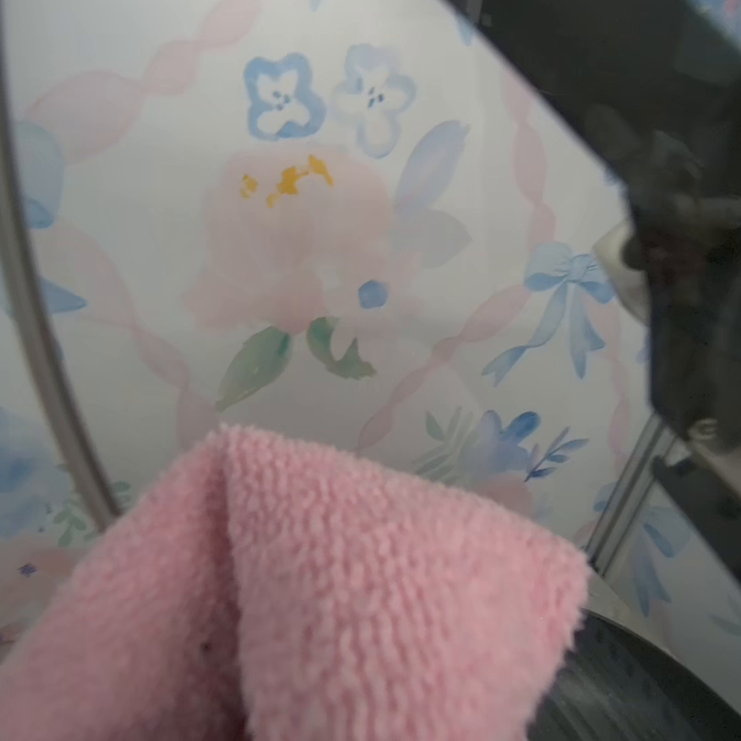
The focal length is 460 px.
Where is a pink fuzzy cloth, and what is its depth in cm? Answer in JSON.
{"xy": [310, 595], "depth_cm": 5.6}
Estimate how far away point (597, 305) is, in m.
0.55
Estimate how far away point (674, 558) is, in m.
0.65
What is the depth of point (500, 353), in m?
0.52
